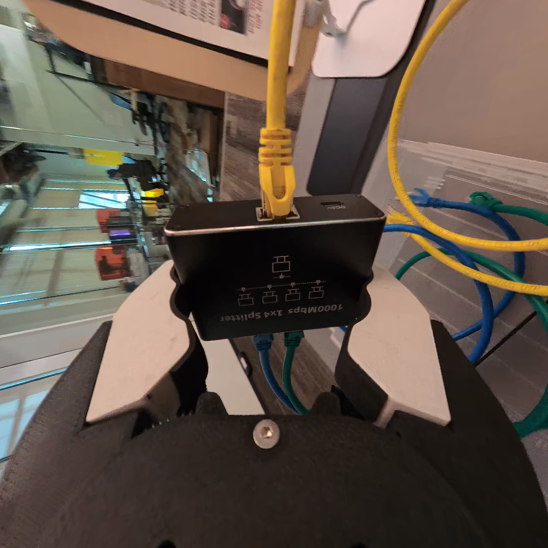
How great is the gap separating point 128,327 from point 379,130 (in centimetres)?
35.0

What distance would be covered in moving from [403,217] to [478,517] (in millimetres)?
224

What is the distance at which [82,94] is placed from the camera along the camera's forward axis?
180.54 inches

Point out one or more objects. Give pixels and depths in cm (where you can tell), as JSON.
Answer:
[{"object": "blue cord", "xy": [268, 373]}, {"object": "switch", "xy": [276, 267], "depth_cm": 9.6}, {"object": "yellow cord", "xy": [277, 98]}, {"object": "green cord", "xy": [287, 370]}]

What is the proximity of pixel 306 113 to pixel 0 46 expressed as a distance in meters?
6.63

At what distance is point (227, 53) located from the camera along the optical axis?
0.20m

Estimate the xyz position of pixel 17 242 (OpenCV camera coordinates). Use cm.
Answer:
(-459.9, -56.6, 412.8)

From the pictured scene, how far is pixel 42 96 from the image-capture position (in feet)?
14.18

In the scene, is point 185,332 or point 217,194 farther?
point 217,194

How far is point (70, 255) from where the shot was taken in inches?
163.24

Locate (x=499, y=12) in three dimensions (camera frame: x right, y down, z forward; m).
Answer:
(0.192, -0.221, 0.195)

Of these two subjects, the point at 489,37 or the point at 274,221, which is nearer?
the point at 274,221

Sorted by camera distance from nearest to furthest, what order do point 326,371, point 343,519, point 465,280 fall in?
point 343,519
point 465,280
point 326,371

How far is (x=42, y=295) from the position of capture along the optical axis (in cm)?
330.5

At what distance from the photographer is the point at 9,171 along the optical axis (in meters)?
4.28

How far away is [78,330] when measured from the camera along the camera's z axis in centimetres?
255.5

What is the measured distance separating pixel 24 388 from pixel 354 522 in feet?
11.77

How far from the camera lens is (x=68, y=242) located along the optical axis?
174.83 inches
